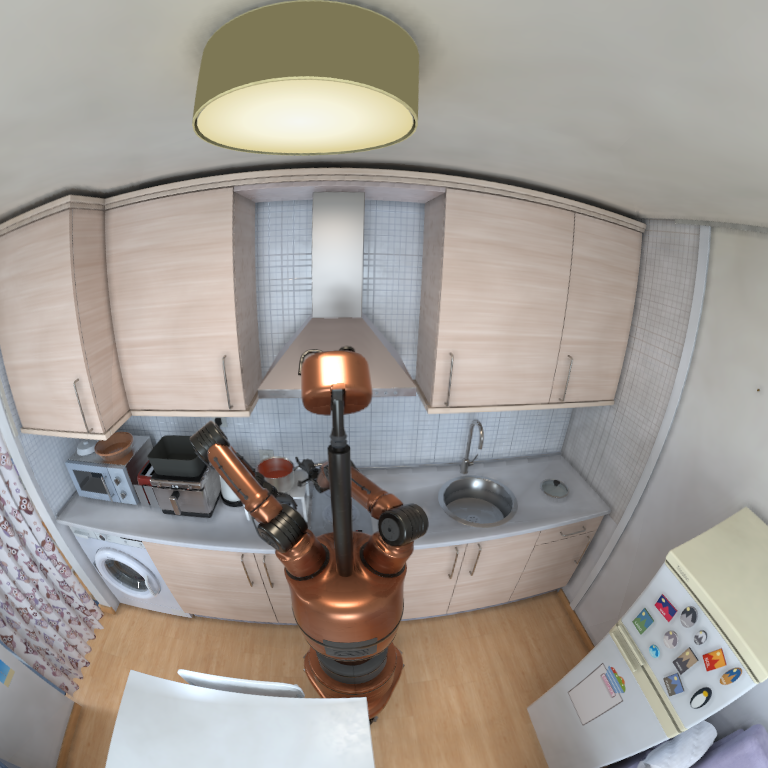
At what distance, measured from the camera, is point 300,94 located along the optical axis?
31.2 cm

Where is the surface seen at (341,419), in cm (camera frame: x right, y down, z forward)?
(-8.9, 7.4, 71.9)

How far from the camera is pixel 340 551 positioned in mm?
857

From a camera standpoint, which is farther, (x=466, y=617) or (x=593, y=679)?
(x=466, y=617)

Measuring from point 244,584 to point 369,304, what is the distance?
1.538 metres

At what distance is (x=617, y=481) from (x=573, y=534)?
0.381m

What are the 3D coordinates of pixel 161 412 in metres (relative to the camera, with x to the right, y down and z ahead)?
(-0.989, 0.127, 1.316)

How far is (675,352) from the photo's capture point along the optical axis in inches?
45.56

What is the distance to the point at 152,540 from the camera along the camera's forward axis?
126.0 centimetres

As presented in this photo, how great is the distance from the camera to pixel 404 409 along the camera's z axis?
6.038 ft

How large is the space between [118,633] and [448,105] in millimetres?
2990

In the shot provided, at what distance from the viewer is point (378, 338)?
53.60 inches

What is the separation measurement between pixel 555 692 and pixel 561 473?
1.284m

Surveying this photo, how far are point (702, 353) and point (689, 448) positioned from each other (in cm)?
41.2

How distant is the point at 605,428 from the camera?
1663mm

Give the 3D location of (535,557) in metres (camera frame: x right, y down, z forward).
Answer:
(0.837, 0.959, 1.620)

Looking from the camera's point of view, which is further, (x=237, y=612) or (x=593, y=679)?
(x=237, y=612)

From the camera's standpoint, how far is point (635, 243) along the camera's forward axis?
4.184ft

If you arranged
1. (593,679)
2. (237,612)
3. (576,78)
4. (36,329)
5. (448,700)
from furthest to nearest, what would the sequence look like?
(237,612), (448,700), (36,329), (593,679), (576,78)

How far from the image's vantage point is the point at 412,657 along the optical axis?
157.0 centimetres

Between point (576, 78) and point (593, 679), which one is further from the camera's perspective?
point (593, 679)

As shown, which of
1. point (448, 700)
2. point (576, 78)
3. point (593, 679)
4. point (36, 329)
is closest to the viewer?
point (576, 78)

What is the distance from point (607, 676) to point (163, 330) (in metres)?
2.158
